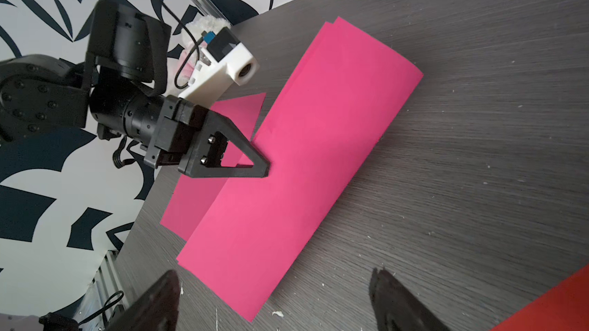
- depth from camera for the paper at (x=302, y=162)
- approximately 9.1 inches
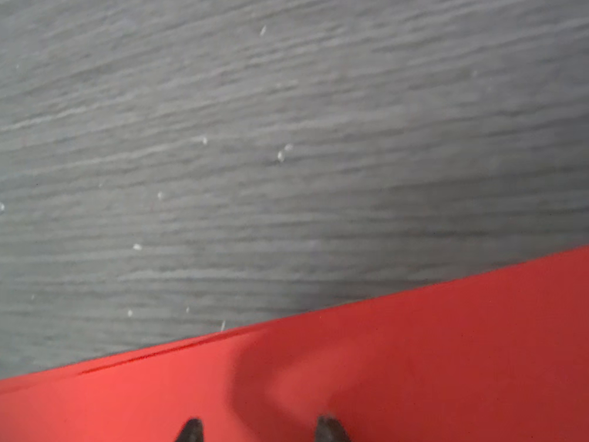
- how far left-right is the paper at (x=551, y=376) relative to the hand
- right by 2.1 inches
